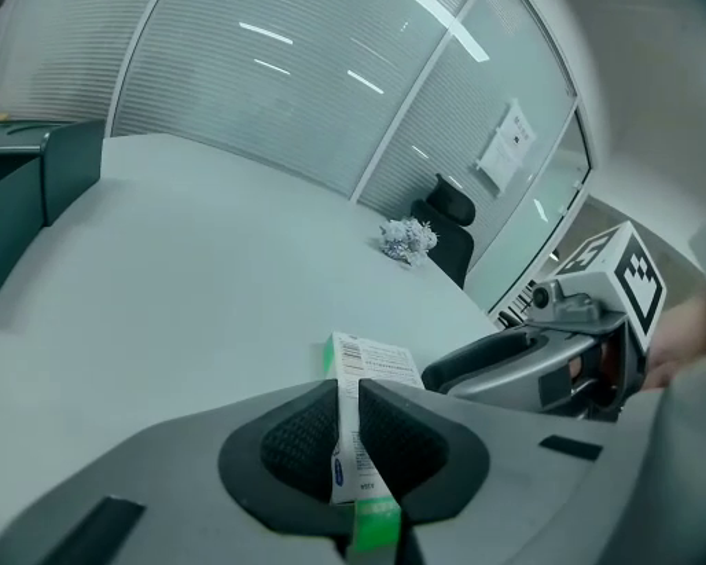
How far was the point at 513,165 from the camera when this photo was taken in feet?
3.52

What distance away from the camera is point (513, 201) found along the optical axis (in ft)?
4.13

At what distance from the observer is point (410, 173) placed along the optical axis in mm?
970

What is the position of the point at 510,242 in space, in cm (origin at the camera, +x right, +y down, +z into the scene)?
(123.9, -31.2, 140.4)

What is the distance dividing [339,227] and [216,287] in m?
0.35

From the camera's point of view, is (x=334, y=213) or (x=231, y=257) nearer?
(x=231, y=257)

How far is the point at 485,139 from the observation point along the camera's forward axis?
93.3cm

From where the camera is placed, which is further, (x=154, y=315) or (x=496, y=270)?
(x=496, y=270)

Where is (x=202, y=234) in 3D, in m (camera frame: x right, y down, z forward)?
(-0.178, -0.057, 0.210)

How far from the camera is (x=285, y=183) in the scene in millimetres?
620

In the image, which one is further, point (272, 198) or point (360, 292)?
point (272, 198)

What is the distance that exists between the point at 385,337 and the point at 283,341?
0.11 metres

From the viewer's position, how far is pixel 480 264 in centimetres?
158.3

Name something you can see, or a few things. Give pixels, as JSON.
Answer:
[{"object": "carton", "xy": [374, 360]}]

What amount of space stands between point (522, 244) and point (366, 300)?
1711 millimetres

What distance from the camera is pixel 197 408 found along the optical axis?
0.290 feet

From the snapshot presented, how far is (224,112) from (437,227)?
3.544ft

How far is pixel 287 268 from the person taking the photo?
243 mm
